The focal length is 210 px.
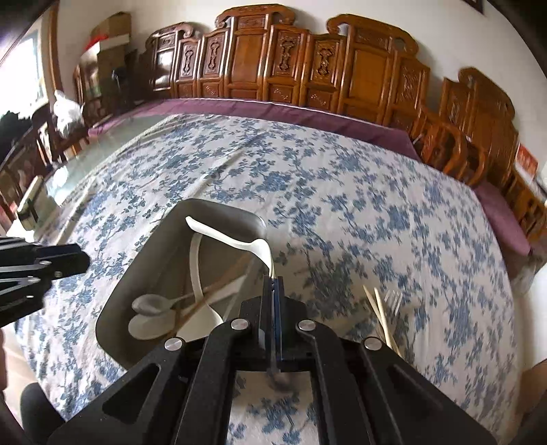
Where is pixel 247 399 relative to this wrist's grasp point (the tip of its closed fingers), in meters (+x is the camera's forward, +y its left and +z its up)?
(0.028, 0.026, -0.129)

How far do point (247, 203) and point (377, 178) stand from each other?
0.28 m

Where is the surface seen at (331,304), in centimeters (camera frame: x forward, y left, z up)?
(22.8, -6.9, -8.5)

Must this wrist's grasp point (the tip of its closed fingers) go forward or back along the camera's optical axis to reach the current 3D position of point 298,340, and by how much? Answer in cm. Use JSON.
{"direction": "back", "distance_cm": 5.5}

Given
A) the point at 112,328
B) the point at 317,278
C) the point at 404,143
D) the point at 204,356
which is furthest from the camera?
the point at 404,143

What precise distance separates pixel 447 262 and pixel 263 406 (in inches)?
13.80

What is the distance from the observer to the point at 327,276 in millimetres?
253

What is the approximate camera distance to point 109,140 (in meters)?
0.53

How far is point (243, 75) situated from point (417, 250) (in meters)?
1.29

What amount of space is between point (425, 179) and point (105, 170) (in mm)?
825

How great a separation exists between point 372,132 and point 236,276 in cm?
95.7

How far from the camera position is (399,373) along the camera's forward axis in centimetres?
4.9

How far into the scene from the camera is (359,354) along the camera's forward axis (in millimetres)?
66

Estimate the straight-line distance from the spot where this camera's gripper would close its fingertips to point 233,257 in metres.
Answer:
0.14

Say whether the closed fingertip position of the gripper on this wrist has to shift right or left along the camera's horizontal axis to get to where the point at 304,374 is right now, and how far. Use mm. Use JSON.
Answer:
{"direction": "right", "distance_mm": 32}

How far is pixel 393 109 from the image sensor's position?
868mm

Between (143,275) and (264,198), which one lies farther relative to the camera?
(264,198)

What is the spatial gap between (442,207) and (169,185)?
579 mm

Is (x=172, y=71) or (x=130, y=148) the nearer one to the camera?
(x=130, y=148)

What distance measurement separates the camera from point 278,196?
0.34 m

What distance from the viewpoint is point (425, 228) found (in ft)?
1.03

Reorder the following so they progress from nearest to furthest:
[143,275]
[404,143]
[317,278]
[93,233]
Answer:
[143,275], [317,278], [93,233], [404,143]

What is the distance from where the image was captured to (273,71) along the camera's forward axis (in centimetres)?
96.1

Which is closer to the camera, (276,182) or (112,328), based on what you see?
(112,328)

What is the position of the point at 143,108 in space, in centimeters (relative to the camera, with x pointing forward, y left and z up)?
(110.7, 92.3, 87.4)

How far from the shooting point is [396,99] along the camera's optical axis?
83.1 cm

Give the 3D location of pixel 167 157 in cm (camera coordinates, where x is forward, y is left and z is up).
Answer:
(42.2, 24.2, 16.9)
